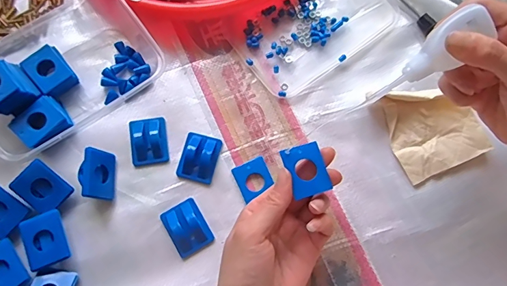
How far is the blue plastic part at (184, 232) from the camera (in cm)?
35.2
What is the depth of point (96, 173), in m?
0.348
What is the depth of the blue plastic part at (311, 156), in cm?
31.1
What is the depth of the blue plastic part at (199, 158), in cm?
37.2
